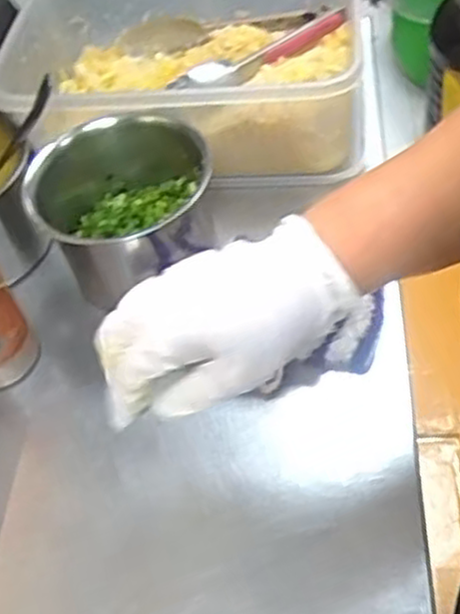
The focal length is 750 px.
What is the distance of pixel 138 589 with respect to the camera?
0.474 m

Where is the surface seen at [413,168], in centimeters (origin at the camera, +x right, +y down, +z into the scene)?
(9.5, -7.2, 37.7)

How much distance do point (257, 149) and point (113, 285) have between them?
16.6cm

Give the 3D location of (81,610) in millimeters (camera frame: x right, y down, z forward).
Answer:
(-86, 177, 471)

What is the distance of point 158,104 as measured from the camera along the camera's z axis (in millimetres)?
584

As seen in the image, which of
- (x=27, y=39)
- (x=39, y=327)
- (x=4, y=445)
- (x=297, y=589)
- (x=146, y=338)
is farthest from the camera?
(x=27, y=39)

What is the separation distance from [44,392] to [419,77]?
5.038ft

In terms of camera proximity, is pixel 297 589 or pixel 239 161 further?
pixel 239 161

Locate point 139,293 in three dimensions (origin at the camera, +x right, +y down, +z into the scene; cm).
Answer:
(-5.0, -0.9, 42.3)

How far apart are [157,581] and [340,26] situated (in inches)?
19.17

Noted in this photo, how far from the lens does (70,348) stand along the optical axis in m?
0.610

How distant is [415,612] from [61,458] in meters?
0.253

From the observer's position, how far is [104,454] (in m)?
0.539

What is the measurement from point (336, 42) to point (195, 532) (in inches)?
17.00

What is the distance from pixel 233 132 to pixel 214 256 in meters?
0.225

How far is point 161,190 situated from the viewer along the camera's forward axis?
24.83 inches

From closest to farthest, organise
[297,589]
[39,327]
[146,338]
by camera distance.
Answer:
[146,338] → [297,589] → [39,327]

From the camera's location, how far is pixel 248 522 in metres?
0.486

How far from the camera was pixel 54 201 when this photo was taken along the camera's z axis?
0.658 metres

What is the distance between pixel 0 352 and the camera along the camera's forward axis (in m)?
0.545

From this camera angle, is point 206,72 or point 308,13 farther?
point 308,13

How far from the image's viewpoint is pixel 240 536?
48.0cm

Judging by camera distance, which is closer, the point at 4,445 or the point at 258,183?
the point at 4,445
